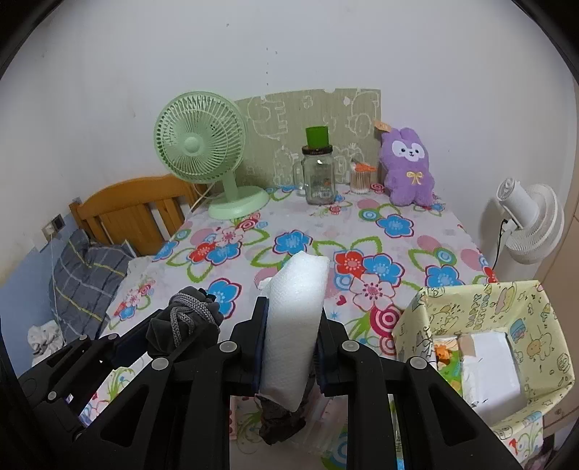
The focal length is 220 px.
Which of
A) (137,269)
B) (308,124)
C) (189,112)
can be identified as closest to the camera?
(189,112)

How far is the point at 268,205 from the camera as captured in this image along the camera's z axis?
0.58 meters

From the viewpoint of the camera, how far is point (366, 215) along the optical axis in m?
0.47

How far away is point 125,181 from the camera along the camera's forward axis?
701mm

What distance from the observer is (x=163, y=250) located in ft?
1.57

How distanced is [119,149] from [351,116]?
846 mm

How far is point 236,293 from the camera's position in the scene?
1.131 ft

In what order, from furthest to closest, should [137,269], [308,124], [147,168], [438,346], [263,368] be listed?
[147,168], [137,269], [308,124], [438,346], [263,368]

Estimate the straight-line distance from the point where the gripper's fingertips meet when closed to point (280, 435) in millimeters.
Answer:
135

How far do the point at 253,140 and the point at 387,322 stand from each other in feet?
1.90

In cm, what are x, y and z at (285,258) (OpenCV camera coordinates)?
(-0.4, 1.8, 39.8)

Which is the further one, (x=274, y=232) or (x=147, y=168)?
(x=147, y=168)

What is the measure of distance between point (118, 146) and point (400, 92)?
3.245 feet

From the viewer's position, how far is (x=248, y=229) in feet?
1.62

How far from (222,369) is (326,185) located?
1.591 ft

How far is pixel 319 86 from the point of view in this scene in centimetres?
47.6

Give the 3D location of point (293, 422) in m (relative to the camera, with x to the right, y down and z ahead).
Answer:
(0.005, 0.154, 0.153)

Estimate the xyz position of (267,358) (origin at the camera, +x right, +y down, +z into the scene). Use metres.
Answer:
(-0.009, 0.046, 0.085)

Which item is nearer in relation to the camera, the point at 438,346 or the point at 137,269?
the point at 438,346

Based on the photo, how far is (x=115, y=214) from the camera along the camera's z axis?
2.602 ft

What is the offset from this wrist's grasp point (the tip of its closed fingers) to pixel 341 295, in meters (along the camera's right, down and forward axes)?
(0.077, 0.033, 0.183)

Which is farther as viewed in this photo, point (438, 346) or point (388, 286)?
point (388, 286)

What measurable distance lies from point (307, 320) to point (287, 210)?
47.0 cm

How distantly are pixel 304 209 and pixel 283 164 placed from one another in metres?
0.19

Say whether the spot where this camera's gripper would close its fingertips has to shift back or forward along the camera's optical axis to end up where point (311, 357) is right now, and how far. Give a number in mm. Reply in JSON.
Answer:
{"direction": "back", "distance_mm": 44}

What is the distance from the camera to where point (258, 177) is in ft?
2.19

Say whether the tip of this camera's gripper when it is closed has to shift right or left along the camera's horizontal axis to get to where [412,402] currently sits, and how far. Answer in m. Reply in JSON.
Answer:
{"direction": "right", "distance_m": 0.039}
